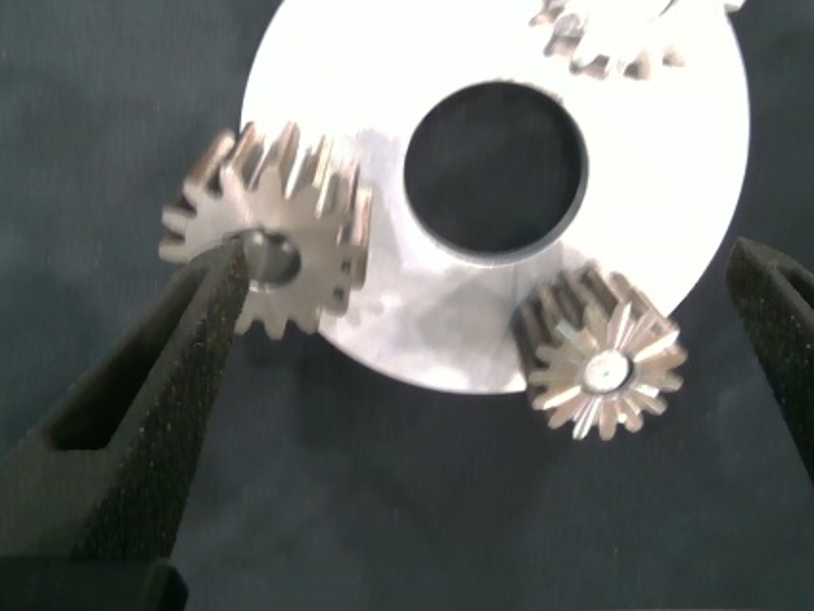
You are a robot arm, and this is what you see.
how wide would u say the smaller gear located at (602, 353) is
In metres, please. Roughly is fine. Maybe 0.04 metres.
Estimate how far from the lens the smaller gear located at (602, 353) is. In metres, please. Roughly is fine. Approximately 0.16 metres.
